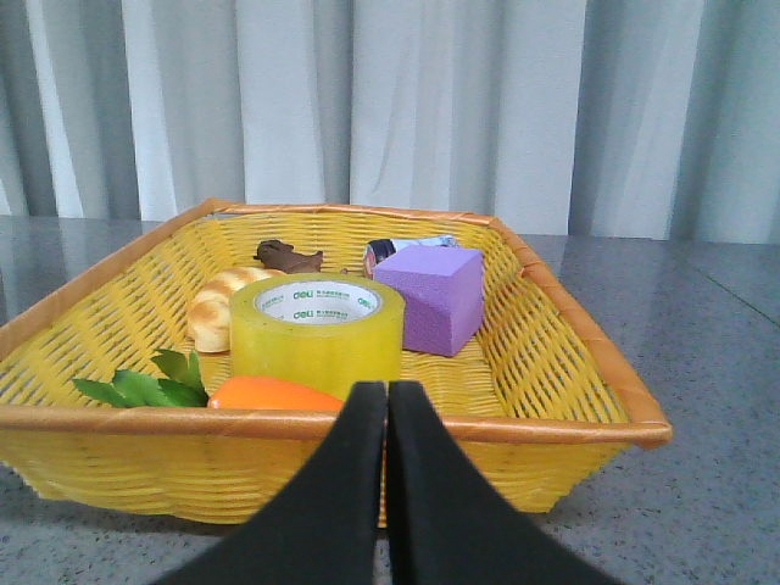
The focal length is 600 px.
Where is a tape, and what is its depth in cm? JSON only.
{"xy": [326, 332], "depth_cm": 32.4}
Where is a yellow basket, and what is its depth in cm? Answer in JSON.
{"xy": [540, 399], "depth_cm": 31.5}
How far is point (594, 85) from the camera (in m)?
0.689
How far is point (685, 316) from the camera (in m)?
0.515
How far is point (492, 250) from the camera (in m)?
0.520
